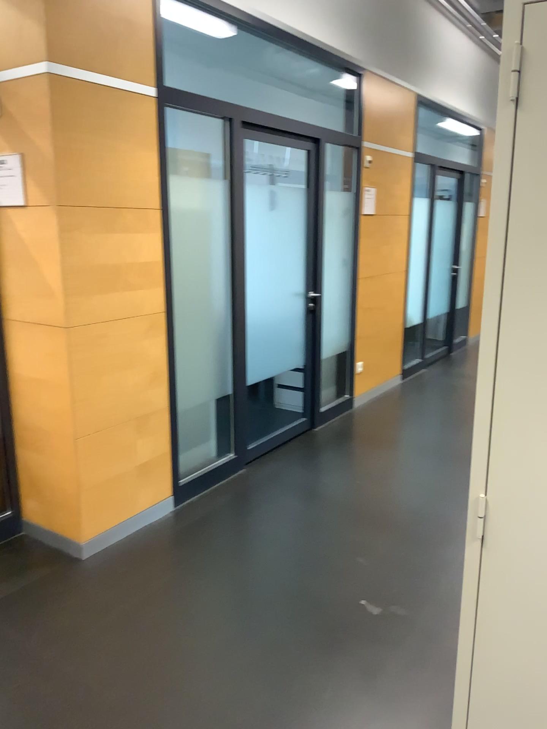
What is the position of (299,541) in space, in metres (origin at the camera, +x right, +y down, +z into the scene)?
(0.13, 0.89, 2.93)

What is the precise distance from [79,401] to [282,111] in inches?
87.6

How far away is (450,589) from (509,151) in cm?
204

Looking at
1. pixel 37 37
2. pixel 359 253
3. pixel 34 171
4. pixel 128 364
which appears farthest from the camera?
pixel 359 253

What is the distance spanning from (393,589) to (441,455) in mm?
1600

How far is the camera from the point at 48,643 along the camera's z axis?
2.20 meters

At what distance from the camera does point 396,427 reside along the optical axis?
178 inches

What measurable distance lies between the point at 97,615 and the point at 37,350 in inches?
46.7

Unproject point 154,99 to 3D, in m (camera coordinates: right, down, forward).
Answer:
(-0.55, -1.18, 2.79)

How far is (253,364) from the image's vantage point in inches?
166

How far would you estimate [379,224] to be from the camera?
486 cm

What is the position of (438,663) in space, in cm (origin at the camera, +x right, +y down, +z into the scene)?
(58, 107, 211)

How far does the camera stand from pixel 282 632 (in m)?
2.26

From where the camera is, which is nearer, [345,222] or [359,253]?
[345,222]

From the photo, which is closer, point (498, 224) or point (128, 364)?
point (498, 224)

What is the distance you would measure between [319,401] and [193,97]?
2307 millimetres

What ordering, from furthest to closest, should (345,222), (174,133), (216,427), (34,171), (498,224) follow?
(345,222), (216,427), (174,133), (34,171), (498,224)

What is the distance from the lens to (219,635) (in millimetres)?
2246

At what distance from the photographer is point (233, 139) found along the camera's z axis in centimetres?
339

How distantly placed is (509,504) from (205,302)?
258 cm

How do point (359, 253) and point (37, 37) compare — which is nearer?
point (37, 37)

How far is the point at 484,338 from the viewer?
45.4 inches

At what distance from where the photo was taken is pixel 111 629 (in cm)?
228
